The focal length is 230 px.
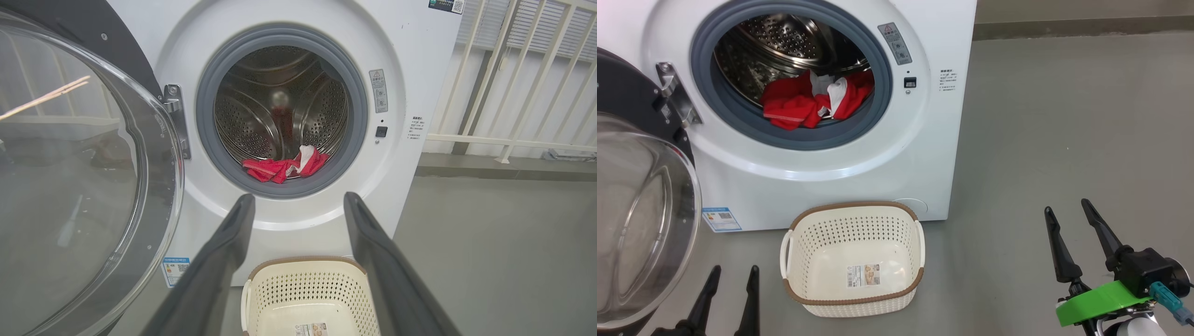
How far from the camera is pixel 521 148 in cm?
149.8

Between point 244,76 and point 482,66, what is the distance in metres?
1.423

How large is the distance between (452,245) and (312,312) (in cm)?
63.5

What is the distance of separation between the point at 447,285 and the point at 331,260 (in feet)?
1.418

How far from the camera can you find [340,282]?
606 millimetres

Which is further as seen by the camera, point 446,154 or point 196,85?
point 446,154

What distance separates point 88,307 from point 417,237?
98.9 cm

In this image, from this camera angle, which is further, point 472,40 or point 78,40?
point 472,40

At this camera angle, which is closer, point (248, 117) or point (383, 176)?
point (383, 176)

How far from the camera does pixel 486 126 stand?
4.654 ft

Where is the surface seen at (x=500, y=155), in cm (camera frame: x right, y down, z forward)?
(136.5, -17.0, 148.7)

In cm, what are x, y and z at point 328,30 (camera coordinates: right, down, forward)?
(5.1, -25.9, 38.3)

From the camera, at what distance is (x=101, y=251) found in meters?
0.290

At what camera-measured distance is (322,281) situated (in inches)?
23.99

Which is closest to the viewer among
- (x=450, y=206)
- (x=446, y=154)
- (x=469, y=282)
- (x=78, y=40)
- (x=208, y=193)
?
(x=78, y=40)

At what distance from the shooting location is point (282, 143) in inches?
32.78

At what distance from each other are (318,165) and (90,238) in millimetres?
439

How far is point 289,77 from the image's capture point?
0.728 meters

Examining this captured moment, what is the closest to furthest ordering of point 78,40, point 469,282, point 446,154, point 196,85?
point 78,40
point 196,85
point 469,282
point 446,154

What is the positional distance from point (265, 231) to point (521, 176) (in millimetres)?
1769

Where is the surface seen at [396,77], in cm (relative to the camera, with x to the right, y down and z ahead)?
(18.4, -19.4, 42.4)

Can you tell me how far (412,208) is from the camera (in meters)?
1.103

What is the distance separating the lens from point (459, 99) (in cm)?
143.0
